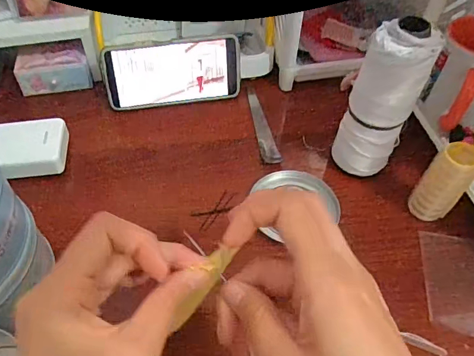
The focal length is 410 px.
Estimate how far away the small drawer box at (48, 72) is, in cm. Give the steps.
Edges: (14, 75), (89, 67)
Actual span across the line of sight: about 10.1 cm
Apparent span = sqrt((89 - 14)^2 + (75 - 67)^2) = 75 px
Depth = focal length * actual span / apparent span = 410 * 10.1 / 75 = 55.2 cm
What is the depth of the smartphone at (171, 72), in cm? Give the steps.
Edges: (104, 80), (240, 65)
Actual span across the line of sight: about 17.1 cm
Apparent span = sqrt((240 - 104)^2 + (80 - 65)^2) = 137 px
Depth = focal length * actual span / apparent span = 410 * 17.1 / 137 = 51.2 cm
